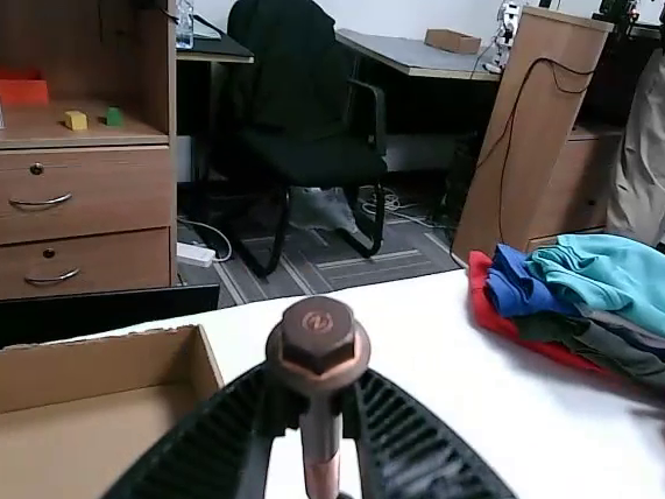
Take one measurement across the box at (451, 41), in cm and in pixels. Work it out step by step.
Physical span ≈ 25.6 cm
Edge pixels: (427, 35), (479, 48)
Span in the image = √((479 - 427)² + (48 - 35)²) = 54 px
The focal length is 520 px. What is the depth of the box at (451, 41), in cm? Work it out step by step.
Distance = focal length × physical span / span in the image = 520 × 25.6 / 54 = 246.5 cm
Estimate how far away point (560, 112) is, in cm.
163.2
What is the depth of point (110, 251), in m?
1.224
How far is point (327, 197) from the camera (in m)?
2.436
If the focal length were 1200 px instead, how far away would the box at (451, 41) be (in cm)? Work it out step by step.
Distance = focal length × physical span / span in the image = 1200 × 25.6 / 54 = 568.9 cm
